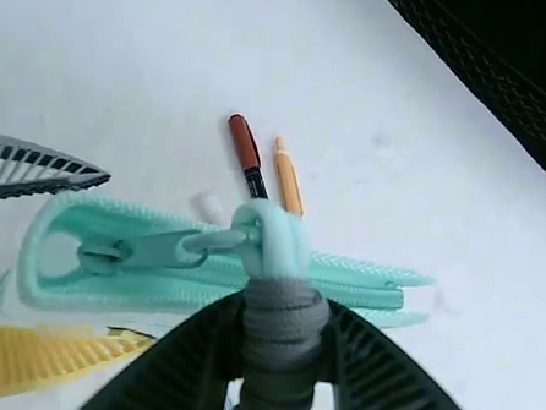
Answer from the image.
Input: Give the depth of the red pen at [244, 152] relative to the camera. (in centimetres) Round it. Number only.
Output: 39
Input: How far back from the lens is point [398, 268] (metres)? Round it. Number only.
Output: 0.40
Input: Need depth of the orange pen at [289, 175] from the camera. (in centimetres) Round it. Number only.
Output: 39
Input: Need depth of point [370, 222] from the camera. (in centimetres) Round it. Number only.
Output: 40
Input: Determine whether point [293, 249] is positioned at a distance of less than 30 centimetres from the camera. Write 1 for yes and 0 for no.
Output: 1
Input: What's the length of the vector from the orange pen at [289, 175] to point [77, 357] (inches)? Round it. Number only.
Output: 9
